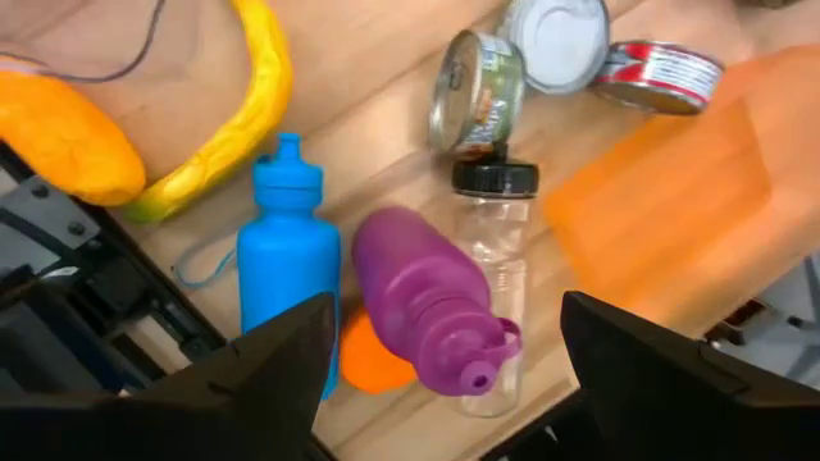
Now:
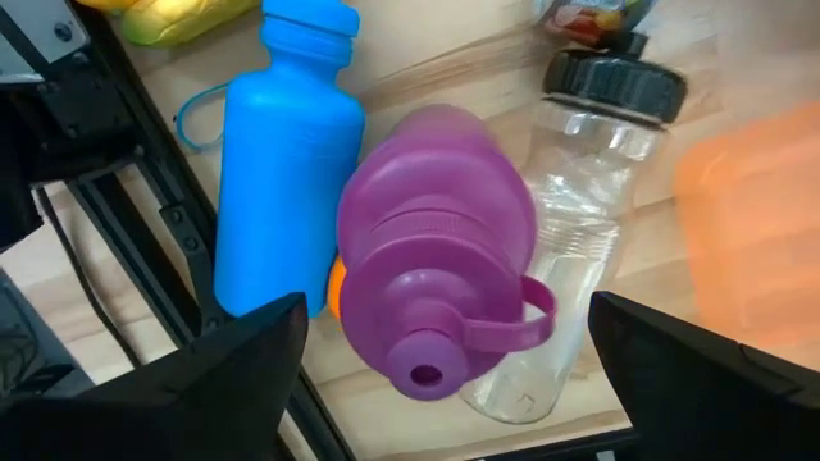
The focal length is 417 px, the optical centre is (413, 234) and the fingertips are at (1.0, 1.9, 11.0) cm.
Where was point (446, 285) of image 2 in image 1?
[467, 336]
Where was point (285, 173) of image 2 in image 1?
[296, 290]
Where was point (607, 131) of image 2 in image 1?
[502, 208]
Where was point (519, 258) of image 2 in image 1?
[484, 306]
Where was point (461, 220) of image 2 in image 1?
[461, 300]
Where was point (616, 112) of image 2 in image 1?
[504, 195]
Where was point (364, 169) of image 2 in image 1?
[378, 285]
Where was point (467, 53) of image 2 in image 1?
[392, 169]
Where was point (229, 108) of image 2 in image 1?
[242, 256]
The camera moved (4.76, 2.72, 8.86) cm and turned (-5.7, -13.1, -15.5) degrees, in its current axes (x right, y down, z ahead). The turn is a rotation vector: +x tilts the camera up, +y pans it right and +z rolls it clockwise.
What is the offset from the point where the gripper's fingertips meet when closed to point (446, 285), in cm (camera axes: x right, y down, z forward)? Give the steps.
Same point in image 1: (467, 336)
Lens distortion: small
Corrected for the turn = (467, 336) rotated by (5.7, 13.1, 15.5) degrees = (540, 321)
Shift in x = 540 − 446 = 94 px
Pixels from centre = 540 − 413 = 127 px
Depth = (focal length × move right − pixels from centre × move ahead) / shift = (417 × 4.76 − 127 × 8.86) / 94 = (1984.92 − 1125.22) / 94 = 859.7 / 94 = 9.1 cm
Right of the camera = (x − centre x) × depth / focal length = (446 − 413) × 9.1 / 417 = 0.7 cm
Down from the camera = (y − centre y) × depth / focal length = (285 − 234) × 9.1 / 417 = 1.1 cm
Offset = (right, down, depth) − fingertips = (0.7, 1.1, 9.1) − (1.0, 1.9, 11.0) = (-0.3, -0.8, -1.9) cm
Is that point where the fingertips would close? maybe
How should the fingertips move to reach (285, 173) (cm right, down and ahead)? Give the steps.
Same point in image 1: (296, 290)
Lens distortion: small
Corrected for the turn = (296, 290) rotated by (5.7, 13.1, 15.5) degrees = (389, 228)
Shift in x = 389 − 285 = 104 px
Pixels from centre = 389 − 413 = -24 px
Depth = (focal length × move right − pixels from centre × move ahead) / shift = (417 × 4.76 − (-24) × 8.86) / 104 = (1984.92 − (-212.64)) / 104 = 2197.56 / 104 = 21.1 cm
Right of the camera = (x − centre x) × depth / focal length = (285 − 413) × 21.1 / 417 = -6.5 cm
Down from the camera = (y − centre y) × depth / focal length = (173 − 234) × 21.1 / 417 = -3.1 cm
Offset = (right, down, depth) − fingertips = (-6.5, -3.1, 21.1) − (1.0, 1.9, 11.0) = (-7.5, -5.0, 10.1) cm
Is that point where the fingertips would close? no
